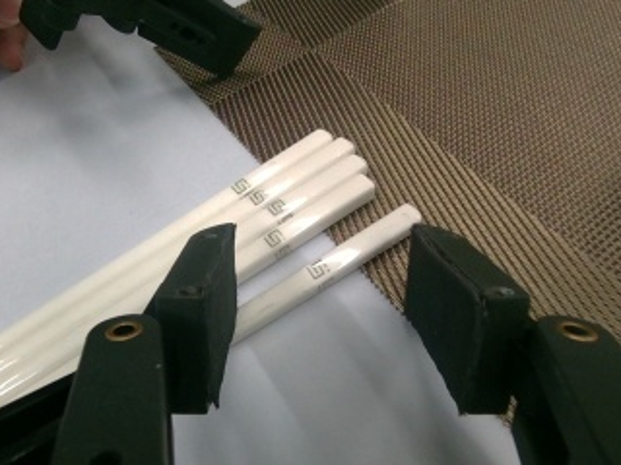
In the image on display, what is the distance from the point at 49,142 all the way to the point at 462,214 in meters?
0.151

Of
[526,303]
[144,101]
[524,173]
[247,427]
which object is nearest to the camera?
[526,303]

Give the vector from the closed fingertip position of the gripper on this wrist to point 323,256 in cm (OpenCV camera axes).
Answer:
(0.1, 0.0, 0.6)

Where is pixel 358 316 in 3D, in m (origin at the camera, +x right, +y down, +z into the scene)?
(0.012, 0.022, 0.112)

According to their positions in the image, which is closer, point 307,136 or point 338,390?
point 338,390

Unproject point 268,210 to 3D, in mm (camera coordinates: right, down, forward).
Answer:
(-12, -7, 123)

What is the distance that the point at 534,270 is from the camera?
11.5cm

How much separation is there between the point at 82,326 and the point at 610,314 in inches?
5.31

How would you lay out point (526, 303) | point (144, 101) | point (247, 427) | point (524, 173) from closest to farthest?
point (526, 303) < point (247, 427) < point (524, 173) < point (144, 101)

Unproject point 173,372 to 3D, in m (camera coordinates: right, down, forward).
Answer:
(-0.023, 0.024, 0.069)

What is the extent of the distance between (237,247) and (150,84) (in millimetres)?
96

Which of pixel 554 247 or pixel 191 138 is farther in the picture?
pixel 191 138

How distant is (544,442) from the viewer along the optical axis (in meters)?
0.063

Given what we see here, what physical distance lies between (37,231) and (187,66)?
0.292 feet

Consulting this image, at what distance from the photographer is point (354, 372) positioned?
104 millimetres

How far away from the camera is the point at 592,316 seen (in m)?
0.108

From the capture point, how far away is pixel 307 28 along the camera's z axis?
182mm

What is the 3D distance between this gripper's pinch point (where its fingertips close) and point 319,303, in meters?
0.013

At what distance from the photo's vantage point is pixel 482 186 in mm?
131

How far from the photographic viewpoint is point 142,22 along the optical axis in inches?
5.31

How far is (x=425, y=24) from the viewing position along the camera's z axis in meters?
0.177

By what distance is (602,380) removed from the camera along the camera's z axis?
0.187ft

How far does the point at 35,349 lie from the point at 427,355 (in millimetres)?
101

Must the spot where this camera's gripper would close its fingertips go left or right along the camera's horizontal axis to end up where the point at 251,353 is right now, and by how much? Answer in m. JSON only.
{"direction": "left", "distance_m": 0.018}

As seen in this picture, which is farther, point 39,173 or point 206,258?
point 39,173

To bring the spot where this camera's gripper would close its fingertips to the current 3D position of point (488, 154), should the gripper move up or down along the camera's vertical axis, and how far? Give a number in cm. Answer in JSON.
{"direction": "up", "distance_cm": 3.2}

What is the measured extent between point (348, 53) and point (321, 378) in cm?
12.7
